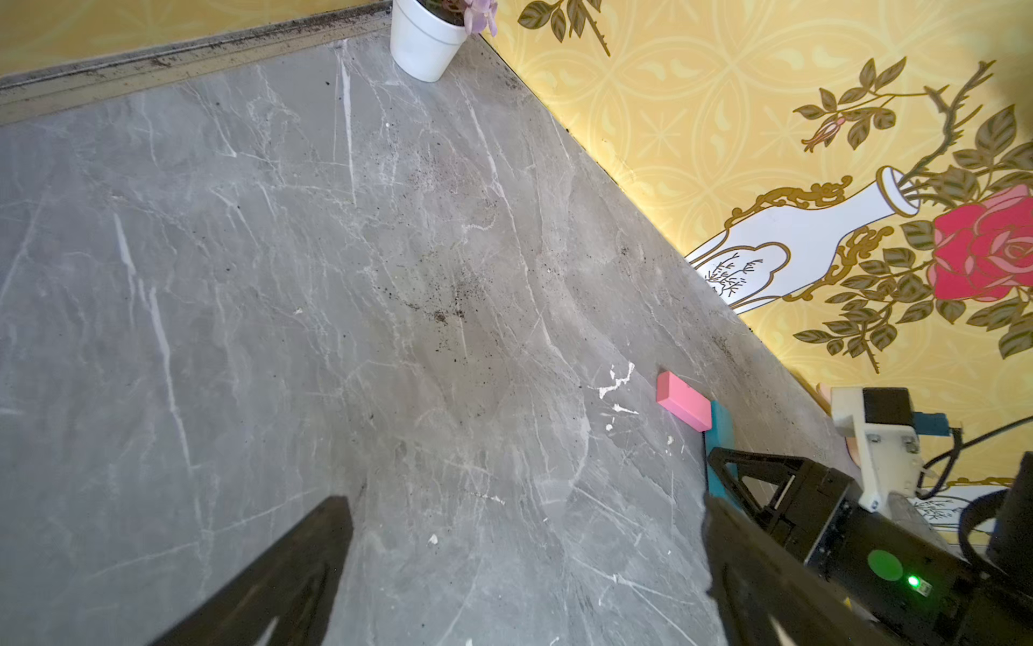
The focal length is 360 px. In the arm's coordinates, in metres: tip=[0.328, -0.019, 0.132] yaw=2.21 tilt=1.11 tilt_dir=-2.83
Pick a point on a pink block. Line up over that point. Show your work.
Pink block: at (676, 395)
Spot straight below the gripper: (388, 531)
Gap right in the image ≈ 0.238 m
Gap up in the image ≈ 0.105 m
Image right, in the arm's axes = (cos(yaw), sin(yaw)) = (cos(2.21), sin(2.21)) = (-0.597, 0.803)
Image up, in the arm's axes = (-sin(yaw), cos(yaw)) = (-0.803, -0.597)
Move = gap right × image right + gap up × image up = 0.238 × (-0.597, 0.803) + 0.105 × (-0.803, -0.597) = (-0.226, 0.128) m
Target = tip + move = (0.328, -0.019) + (-0.226, 0.128) = (0.102, 0.109) m
Length of the move = √((-0.226)² + 0.128²) = 0.260 m
Already lined up (within 0.02 m)? 0.260 ≥ 0.02, so no
